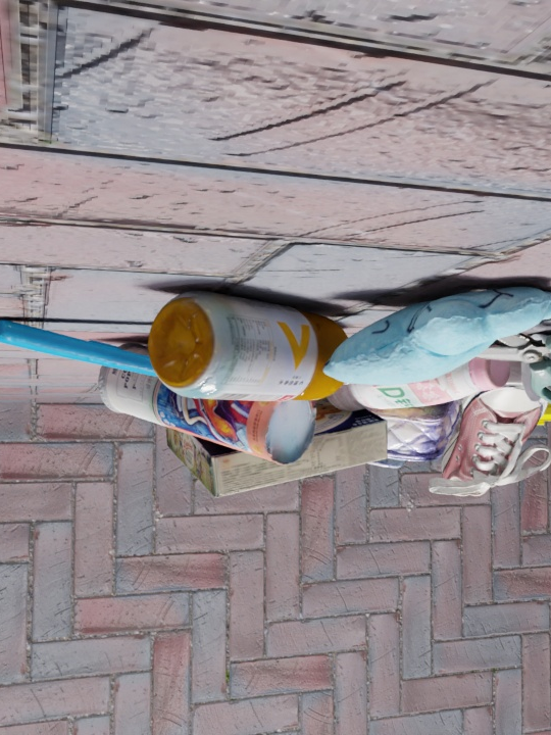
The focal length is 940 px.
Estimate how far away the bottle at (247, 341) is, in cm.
65.0
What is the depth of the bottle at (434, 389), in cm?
89.5
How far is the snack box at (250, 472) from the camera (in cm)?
96.6
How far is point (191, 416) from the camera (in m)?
0.83
